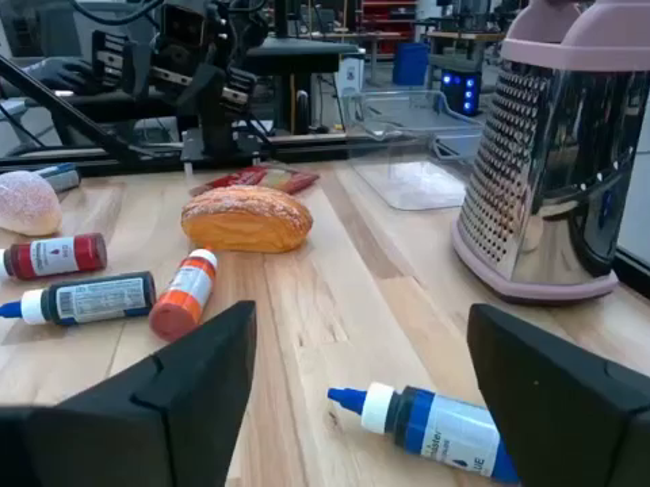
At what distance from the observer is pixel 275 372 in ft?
1.017

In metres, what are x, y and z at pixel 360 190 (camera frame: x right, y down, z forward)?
(0.051, -0.075, 0.621)

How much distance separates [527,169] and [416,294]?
5.45 inches

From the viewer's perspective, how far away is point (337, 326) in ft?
1.164

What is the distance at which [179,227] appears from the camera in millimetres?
515

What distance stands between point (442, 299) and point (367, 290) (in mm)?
66

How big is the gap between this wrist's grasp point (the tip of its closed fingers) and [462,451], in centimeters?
16.3

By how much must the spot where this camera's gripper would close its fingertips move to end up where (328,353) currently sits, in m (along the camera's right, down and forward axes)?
(-0.007, 0.063, 0.218)

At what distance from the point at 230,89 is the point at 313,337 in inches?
13.67

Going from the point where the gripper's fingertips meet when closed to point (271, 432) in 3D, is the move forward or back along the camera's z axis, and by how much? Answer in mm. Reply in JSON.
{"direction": "forward", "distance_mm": 156}

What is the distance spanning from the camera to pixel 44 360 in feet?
1.045

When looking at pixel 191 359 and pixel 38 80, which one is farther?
pixel 38 80

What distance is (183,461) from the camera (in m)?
0.065

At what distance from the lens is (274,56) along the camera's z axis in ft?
3.759

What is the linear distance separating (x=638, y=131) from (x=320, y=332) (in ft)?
0.932

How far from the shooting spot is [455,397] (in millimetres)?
290

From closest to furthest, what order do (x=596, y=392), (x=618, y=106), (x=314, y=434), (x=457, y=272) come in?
(x=596, y=392), (x=314, y=434), (x=618, y=106), (x=457, y=272)

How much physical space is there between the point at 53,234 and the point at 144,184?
6.80 inches

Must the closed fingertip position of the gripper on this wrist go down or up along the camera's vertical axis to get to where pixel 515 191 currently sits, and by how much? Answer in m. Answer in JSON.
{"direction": "up", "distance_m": 0.061}

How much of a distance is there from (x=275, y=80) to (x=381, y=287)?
3.389ft

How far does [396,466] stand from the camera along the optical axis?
0.245 metres

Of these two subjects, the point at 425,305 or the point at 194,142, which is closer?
the point at 425,305

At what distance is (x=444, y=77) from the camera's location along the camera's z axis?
5035mm

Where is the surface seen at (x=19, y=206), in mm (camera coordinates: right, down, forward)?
(-330, -40, 471)

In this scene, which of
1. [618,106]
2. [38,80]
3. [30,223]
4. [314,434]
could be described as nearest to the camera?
[314,434]

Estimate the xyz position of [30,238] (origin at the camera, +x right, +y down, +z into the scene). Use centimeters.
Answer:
(-33.0, -0.5, 48.8)

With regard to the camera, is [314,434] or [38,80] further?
[38,80]
